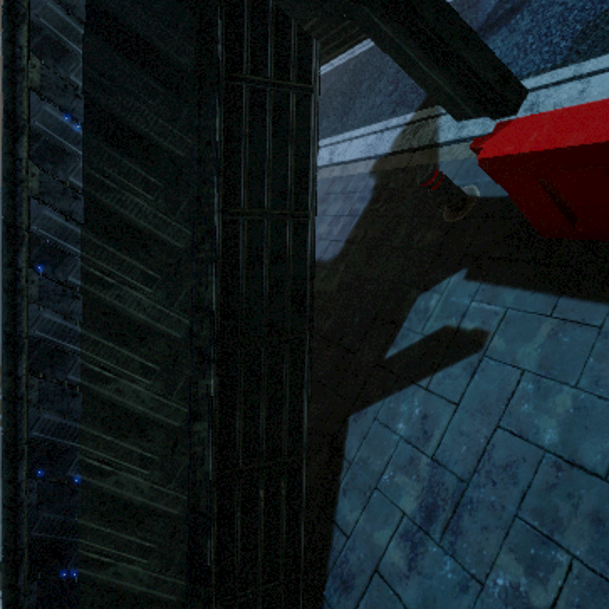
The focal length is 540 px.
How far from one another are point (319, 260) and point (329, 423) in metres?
2.81

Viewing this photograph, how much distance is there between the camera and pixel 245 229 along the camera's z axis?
303 centimetres

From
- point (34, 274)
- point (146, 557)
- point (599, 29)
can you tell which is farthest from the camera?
point (599, 29)

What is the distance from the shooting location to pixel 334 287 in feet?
21.8

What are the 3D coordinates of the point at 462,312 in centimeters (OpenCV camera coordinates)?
(135, 5, 443)

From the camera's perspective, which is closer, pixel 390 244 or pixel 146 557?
pixel 146 557

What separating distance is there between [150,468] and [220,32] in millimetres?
2391

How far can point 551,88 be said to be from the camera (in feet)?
16.5

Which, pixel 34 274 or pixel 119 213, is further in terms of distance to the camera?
pixel 119 213

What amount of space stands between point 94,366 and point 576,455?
8.78 ft

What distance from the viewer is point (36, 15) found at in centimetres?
252

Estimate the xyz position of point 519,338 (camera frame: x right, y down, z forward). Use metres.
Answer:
(1.57, 0.23, 3.78)

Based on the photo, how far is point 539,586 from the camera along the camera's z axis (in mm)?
2881

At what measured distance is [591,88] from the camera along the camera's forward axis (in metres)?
4.52

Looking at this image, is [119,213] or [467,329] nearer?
[119,213]

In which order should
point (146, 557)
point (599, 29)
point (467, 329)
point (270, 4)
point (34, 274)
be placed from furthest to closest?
point (599, 29) → point (467, 329) → point (146, 557) → point (270, 4) → point (34, 274)

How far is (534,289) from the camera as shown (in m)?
3.88

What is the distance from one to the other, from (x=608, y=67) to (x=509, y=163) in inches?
81.7

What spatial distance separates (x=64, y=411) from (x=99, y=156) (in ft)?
4.21

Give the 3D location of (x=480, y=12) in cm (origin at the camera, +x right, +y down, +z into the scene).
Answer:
(269, -447, 749)

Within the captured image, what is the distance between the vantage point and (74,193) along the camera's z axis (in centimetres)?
274

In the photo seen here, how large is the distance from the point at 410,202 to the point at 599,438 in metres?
3.80

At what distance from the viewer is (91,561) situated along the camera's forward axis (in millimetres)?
3120
